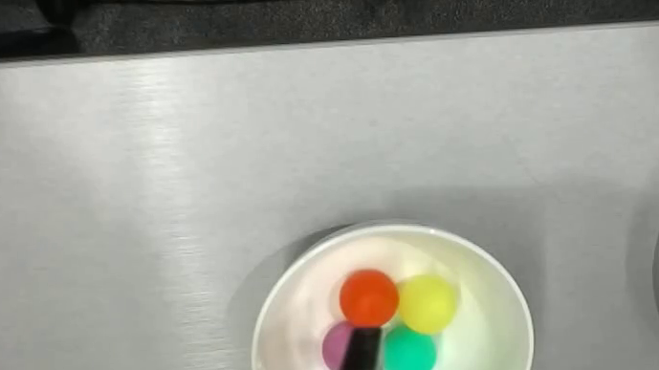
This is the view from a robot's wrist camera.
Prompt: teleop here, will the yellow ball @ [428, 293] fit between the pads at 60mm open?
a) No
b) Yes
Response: b

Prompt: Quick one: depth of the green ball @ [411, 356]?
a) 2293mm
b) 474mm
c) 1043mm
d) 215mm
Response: b

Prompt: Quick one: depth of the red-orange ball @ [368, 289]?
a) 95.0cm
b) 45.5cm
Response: b

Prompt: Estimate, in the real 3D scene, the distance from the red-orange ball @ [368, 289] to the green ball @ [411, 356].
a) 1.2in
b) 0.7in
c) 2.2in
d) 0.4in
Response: c

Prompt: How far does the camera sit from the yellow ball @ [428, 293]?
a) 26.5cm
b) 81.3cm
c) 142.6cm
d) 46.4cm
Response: d

